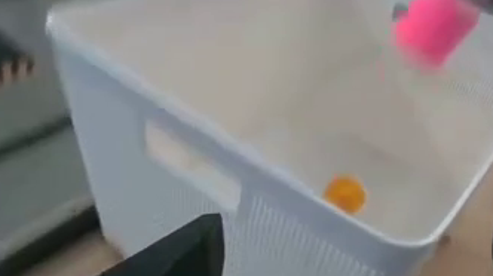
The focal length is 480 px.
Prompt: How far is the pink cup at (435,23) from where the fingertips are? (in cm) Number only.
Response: 29.5

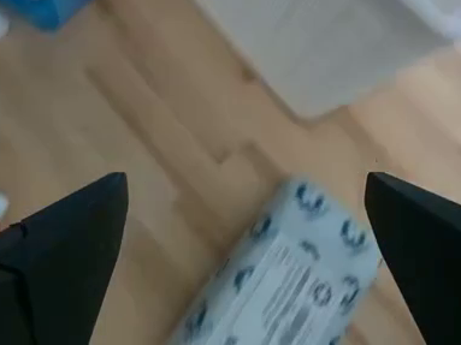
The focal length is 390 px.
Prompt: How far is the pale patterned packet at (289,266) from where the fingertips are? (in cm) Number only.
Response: 22.6

